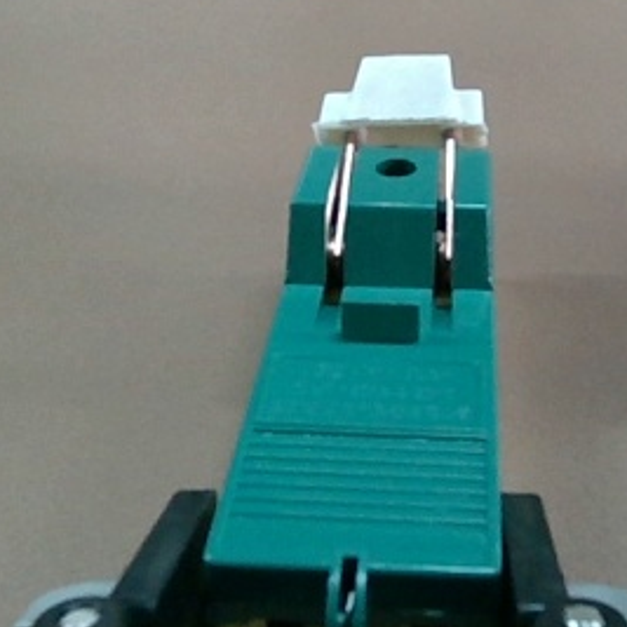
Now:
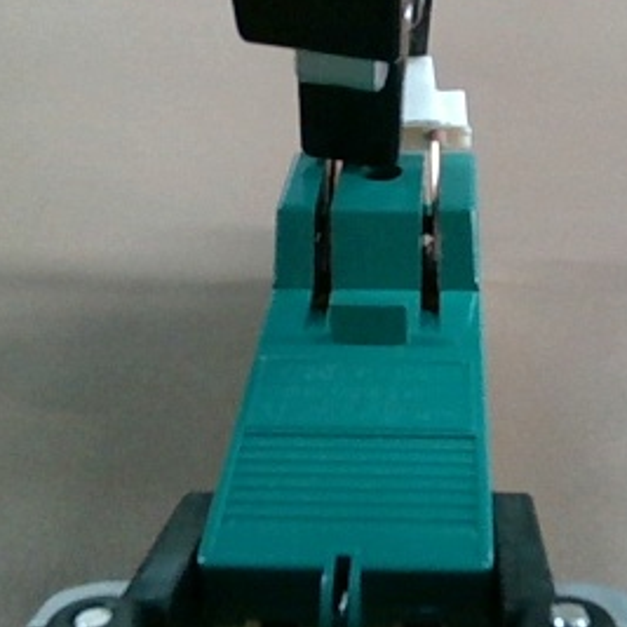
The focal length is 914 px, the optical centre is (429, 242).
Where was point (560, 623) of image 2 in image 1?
[574, 625]
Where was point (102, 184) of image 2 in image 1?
[111, 174]
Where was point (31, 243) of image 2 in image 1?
[40, 232]
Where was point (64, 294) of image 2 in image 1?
[72, 285]
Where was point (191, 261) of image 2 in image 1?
[199, 254]
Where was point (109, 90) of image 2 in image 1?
[119, 79]
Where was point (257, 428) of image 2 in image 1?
[265, 426]
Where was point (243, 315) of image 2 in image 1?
[251, 309]
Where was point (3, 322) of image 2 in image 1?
[11, 313]
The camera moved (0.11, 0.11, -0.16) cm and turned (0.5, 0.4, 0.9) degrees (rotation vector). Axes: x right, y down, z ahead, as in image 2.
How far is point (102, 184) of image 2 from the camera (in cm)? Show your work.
Same point in image 1: (111, 174)
Lens distortion: small
With the camera's turn undone = (111, 174) rotated by (-0.5, -0.4, -0.9) degrees = (103, 187)
Disparity in y = 187 − 184 = 3 px, too small to triangulate
Depth by eye ≈ 29.4 cm
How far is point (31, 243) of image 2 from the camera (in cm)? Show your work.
Same point in image 1: (40, 232)
Lens distortion: small
With the camera's turn undone = (40, 232) rotated by (-0.5, -0.4, -0.9) degrees = (32, 246)
Disparity in y = 246 − 243 = 3 px, too small to triangulate
Depth by eye ≈ 26.2 cm
